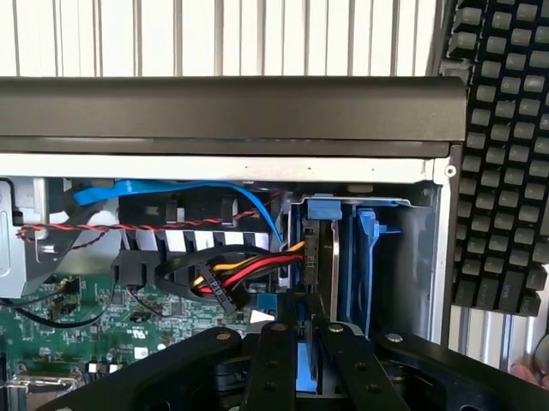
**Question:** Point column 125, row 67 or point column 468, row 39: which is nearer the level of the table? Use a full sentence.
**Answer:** The one that's lower is point column 125, row 67.

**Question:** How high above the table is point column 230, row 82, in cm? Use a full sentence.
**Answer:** Measured up from the table, point column 230, row 82 is at 17.3 centimeters.

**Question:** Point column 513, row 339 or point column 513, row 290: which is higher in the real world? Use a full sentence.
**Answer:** The one that's higher is point column 513, row 290.

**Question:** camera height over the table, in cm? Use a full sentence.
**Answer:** The camera is 32.8 centimeters above the table.

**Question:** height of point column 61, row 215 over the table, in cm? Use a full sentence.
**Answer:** Relative to the table, the height of point column 61, row 215 is 15.4 centimeters.

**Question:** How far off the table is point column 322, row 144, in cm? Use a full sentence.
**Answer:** Relative to the table, the height of point column 322, row 144 is 17.5 centimeters.

